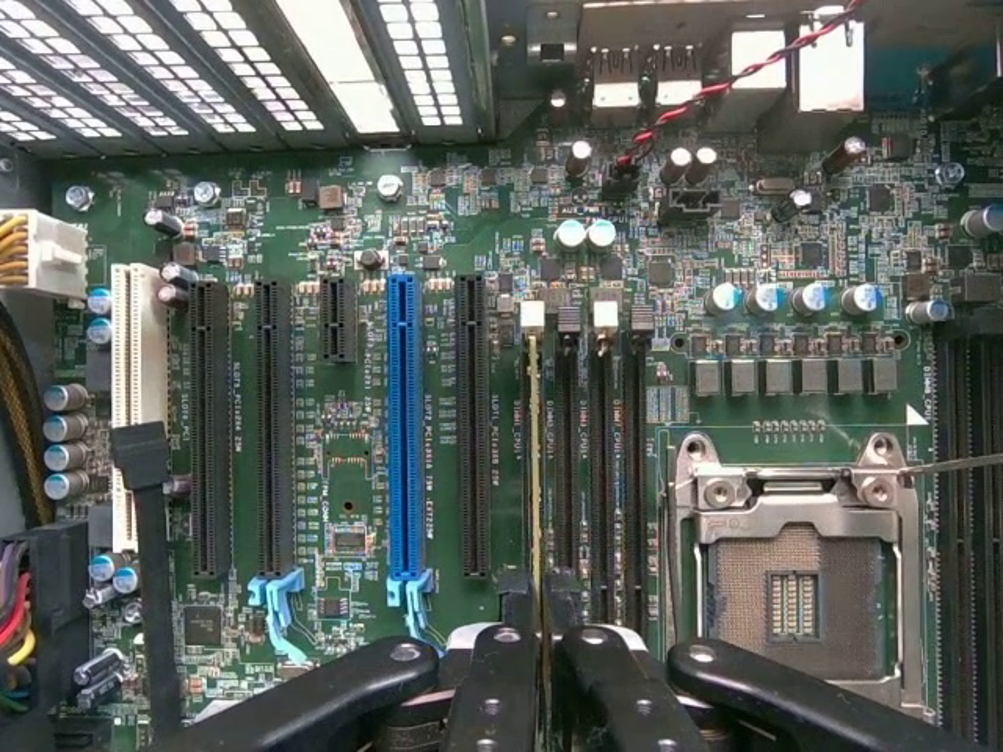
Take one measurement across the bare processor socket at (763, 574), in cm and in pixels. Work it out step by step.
Physical size ~ 7.6 cm
Edges: (668, 574), (920, 574)
Size in the image = 920 - 668 = 252 px
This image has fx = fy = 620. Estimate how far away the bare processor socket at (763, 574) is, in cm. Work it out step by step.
Distance from the camera = focal length * physical size / size in the image = 620 * 7.6 / 252 = 18.7 cm
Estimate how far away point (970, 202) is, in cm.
18.6
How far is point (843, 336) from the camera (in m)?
0.186
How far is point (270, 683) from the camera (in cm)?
19.2
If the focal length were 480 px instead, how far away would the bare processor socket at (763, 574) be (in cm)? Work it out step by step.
Distance from the camera = focal length * physical size / size in the image = 480 * 7.6 / 252 = 14.5 cm
